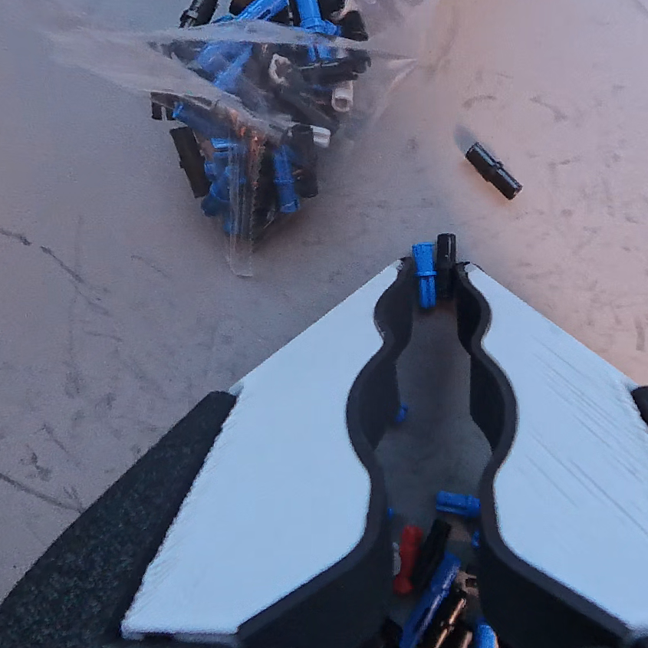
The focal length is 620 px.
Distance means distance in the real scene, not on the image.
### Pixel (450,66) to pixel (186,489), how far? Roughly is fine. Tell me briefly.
Close to 5 inches.

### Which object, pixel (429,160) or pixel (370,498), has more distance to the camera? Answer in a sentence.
Pixel (429,160) is the farther one.

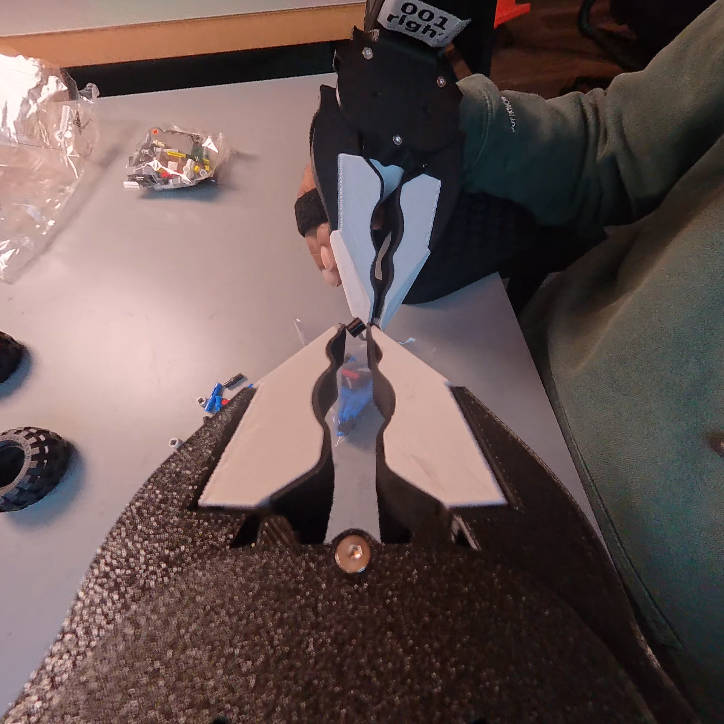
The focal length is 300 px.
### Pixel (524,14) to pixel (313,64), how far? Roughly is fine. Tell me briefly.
Close to 96 inches.

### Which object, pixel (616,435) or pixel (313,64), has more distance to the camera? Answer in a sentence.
Pixel (313,64) is the farther one.

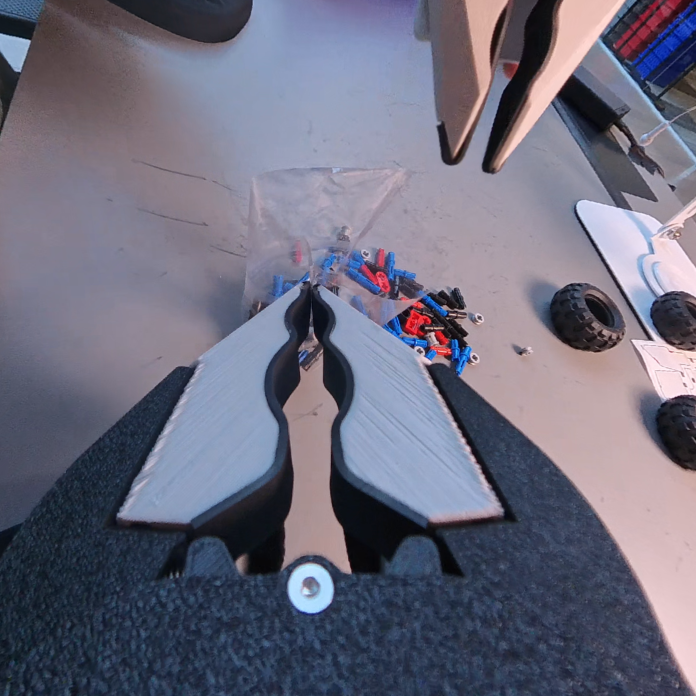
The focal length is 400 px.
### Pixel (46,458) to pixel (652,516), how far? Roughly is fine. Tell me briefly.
Close to 13 inches.

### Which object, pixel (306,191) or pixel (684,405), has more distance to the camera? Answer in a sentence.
Pixel (684,405) is the farther one.

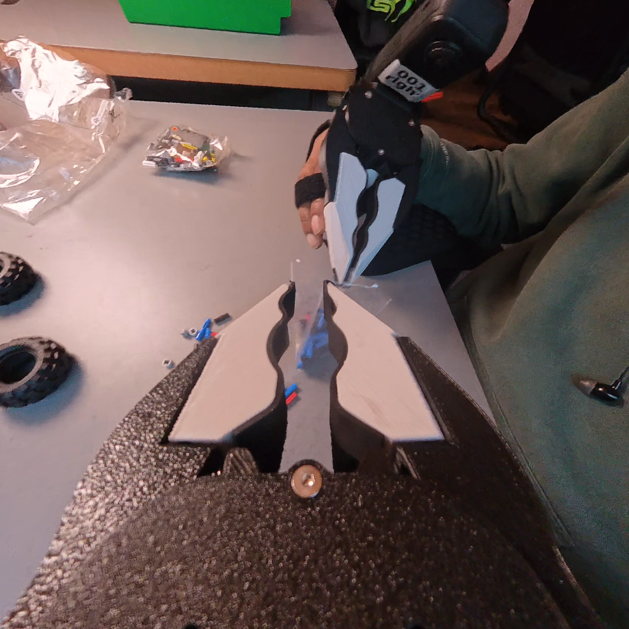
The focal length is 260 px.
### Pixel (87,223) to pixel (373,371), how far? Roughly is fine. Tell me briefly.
Close to 15 inches.

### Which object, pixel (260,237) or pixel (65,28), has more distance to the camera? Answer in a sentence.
Pixel (65,28) is the farther one.

